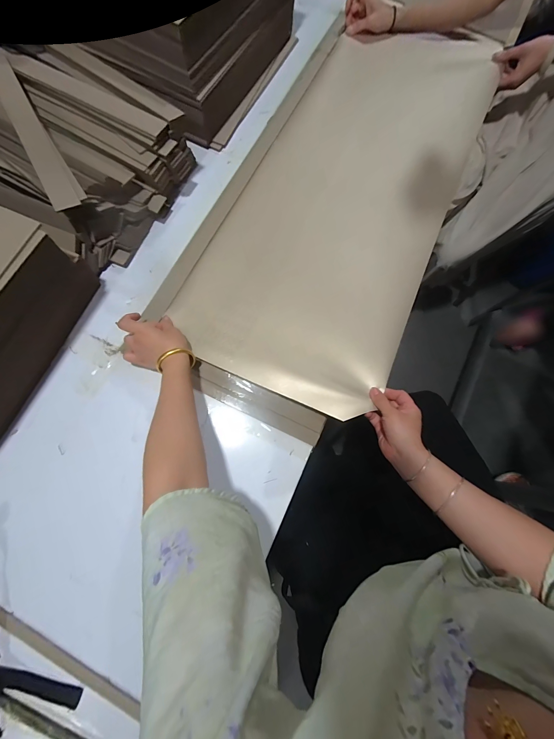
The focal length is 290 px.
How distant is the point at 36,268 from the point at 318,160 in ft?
1.952

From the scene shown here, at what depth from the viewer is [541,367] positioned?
1248 mm

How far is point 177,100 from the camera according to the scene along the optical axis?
1.820 feet

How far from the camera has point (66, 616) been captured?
0.417 metres

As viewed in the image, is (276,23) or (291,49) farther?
(291,49)

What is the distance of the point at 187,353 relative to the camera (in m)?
0.466

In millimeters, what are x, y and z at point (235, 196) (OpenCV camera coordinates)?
(-87, -367, 606)

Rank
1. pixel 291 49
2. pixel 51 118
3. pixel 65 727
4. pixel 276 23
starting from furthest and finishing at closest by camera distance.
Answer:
pixel 291 49 > pixel 276 23 > pixel 51 118 > pixel 65 727

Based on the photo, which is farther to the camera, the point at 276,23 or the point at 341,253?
the point at 276,23

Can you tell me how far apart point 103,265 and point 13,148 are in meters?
0.210

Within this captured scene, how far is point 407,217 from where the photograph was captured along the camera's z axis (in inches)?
23.14

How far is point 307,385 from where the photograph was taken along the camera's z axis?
49.7 cm

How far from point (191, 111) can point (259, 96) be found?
0.677 ft

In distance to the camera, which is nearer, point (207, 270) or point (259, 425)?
point (259, 425)

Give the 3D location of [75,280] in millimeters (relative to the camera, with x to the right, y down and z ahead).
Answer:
(-334, -147, 475)

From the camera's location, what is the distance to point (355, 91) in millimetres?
697

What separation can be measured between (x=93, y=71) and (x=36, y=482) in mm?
725

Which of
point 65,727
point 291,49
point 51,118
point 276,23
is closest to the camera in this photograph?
point 65,727

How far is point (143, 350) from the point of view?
46.9 centimetres

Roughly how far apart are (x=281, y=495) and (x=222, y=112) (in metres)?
0.812

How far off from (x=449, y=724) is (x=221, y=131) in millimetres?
918

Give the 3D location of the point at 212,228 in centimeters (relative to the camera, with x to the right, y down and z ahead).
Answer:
(-13.3, -29.0, 58.7)

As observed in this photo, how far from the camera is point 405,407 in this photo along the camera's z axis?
1.468 feet
